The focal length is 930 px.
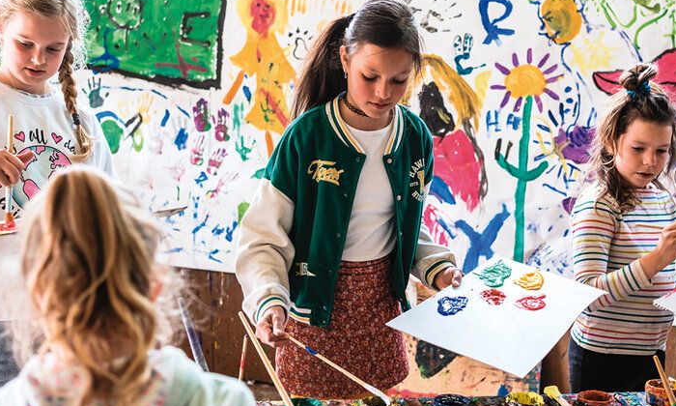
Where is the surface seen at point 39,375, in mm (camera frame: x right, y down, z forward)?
(-332, 192, 1042)

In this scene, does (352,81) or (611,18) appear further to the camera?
(611,18)

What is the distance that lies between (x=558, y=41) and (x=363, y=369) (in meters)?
1.59

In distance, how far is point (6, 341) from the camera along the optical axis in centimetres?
200

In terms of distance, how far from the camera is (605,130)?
239 cm

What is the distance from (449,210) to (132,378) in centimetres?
246

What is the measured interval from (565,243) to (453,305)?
1313 mm

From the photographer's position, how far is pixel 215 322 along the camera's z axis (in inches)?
153

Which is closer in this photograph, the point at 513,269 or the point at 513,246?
the point at 513,269

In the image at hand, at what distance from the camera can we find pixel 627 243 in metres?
2.29

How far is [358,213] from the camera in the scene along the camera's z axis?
2.08m

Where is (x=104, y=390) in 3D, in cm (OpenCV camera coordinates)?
(-26, 21, 105)

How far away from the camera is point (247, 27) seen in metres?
3.55

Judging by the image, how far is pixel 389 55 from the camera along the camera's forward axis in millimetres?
1977

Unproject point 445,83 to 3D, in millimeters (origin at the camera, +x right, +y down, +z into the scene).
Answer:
(387, -429, 3356)

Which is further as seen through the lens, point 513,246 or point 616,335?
point 513,246

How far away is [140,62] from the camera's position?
3705mm

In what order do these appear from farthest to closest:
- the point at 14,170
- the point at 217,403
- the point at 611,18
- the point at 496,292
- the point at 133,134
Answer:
the point at 133,134 → the point at 611,18 → the point at 496,292 → the point at 14,170 → the point at 217,403

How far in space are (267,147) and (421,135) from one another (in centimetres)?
150

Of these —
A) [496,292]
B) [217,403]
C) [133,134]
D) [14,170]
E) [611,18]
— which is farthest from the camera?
[133,134]

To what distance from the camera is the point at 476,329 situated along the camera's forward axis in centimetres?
200

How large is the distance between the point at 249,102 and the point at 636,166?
67.3 inches

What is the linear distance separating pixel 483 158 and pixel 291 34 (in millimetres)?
853
